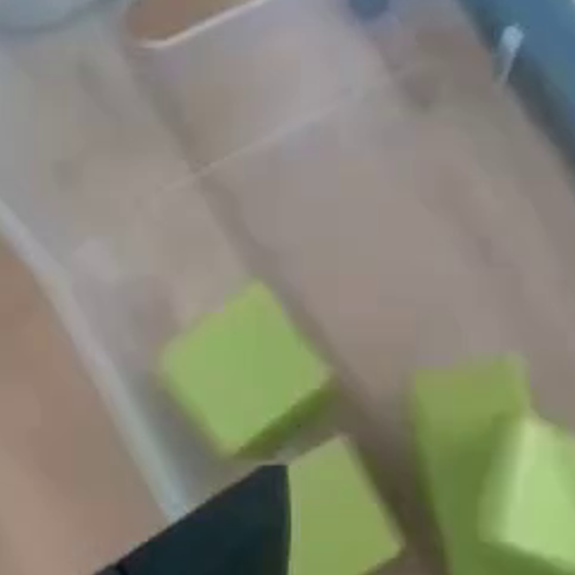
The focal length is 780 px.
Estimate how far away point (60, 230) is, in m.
0.215
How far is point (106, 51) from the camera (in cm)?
22.6
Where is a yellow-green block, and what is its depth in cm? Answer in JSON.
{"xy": [246, 375], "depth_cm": 17.7}
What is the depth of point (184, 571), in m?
0.074
